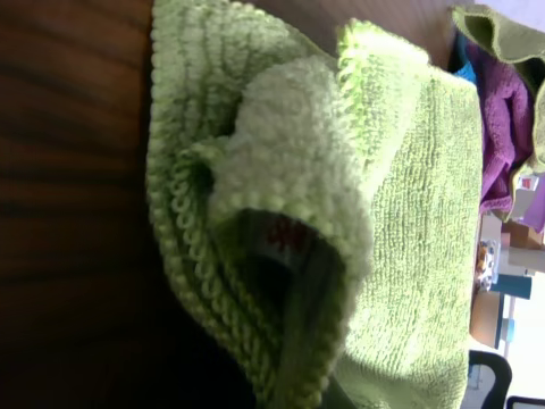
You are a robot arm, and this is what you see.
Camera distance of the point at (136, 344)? about 71 millimeters
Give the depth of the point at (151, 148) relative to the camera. about 69 millimeters
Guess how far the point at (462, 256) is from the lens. about 101 millimeters
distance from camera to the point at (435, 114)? about 86 millimeters
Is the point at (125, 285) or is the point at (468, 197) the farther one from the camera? the point at (468, 197)
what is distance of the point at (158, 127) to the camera about 69 millimeters
